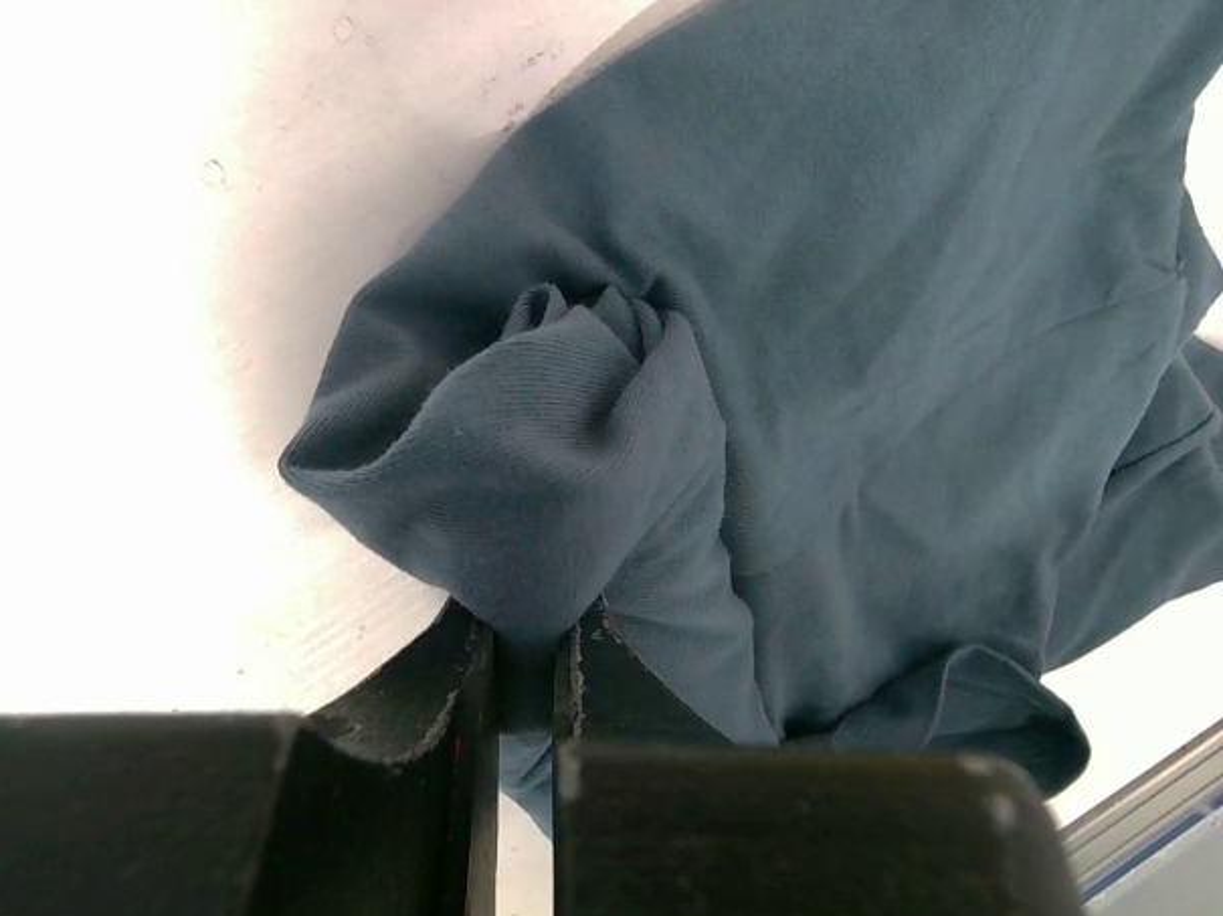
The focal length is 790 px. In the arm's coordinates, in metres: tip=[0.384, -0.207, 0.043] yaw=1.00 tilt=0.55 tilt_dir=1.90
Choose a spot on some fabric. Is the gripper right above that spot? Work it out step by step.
Fabric: pixel (793, 352)
Going straight down, the gripper lands at: (496, 509)
Gap right in the picture ~ 0.059 m
Gap up in the picture ~ 0.036 m
Picture right, in the arm's axes = (cos(yaw), sin(yaw)) = (cos(1.00), sin(1.00)) = (0.540, 0.841)
Picture up, in the arm's axes = (-sin(yaw), cos(yaw)) = (-0.841, 0.540)
Move = gap right * picture right + gap up * picture up = 0.059 * (0.540, 0.841) + 0.036 * (-0.841, 0.540) = (0.002, 0.069) m
New position = tip + move = (0.384, -0.207) + (0.002, 0.069) = (0.386, -0.138) m
Length of the move = sqrt(0.002**2 + 0.069**2) = 0.069 m
Lined up (within 0.02 m)? 0.069 >= 0.02, so no
